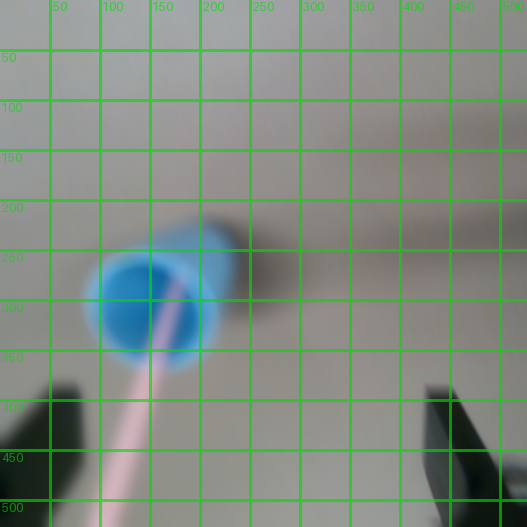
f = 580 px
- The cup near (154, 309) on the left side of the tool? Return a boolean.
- True
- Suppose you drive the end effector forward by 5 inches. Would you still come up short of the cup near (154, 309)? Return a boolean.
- True
